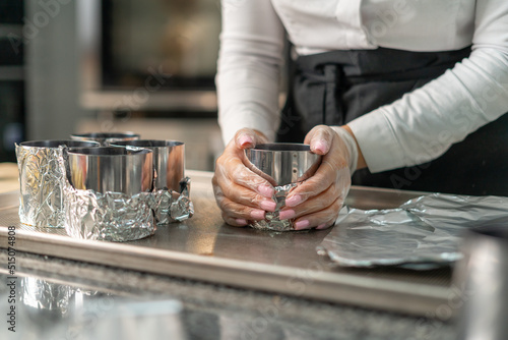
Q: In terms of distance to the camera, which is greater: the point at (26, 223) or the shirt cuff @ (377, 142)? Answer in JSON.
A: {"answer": "shirt cuff @ (377, 142)"}
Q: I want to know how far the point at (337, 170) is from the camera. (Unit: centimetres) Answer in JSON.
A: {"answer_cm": 73.4}
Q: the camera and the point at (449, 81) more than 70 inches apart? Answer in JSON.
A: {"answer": false}
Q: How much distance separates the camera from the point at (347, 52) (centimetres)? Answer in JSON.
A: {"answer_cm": 95.2}
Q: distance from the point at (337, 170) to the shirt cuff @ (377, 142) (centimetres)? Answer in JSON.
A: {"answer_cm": 13.4}
